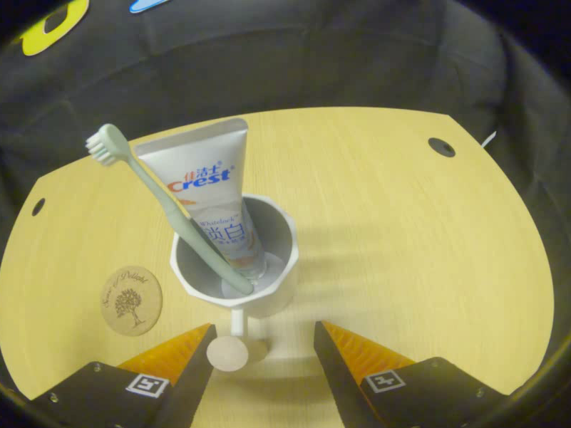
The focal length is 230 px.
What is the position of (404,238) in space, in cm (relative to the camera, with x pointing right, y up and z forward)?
(13.1, -2.9, 22.5)

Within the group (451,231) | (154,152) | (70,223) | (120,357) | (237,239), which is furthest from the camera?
(70,223)

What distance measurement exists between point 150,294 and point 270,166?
226mm

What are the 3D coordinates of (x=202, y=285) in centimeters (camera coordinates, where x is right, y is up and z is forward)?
(-5.7, -5.6, 14.6)

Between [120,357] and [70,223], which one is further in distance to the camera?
[70,223]

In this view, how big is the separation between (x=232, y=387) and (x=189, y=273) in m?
0.14

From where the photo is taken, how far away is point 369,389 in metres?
0.06

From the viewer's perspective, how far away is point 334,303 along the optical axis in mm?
191

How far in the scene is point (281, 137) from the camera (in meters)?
0.33

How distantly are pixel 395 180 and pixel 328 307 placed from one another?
0.647ft

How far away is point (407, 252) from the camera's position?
21.6cm

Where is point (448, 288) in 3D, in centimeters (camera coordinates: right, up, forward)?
(17.9, -8.6, 18.9)

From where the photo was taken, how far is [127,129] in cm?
42.9

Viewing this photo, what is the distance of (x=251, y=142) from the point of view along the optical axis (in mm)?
327

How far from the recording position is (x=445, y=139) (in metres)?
0.33

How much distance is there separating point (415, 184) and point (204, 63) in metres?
0.44

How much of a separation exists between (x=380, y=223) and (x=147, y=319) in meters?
0.27

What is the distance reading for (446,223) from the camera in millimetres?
234

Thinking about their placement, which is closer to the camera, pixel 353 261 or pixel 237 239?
pixel 237 239

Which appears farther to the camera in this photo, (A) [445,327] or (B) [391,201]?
(B) [391,201]

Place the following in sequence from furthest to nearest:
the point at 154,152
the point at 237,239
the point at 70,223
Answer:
1. the point at 70,223
2. the point at 237,239
3. the point at 154,152

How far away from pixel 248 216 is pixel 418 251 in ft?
0.63

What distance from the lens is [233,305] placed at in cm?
11.6
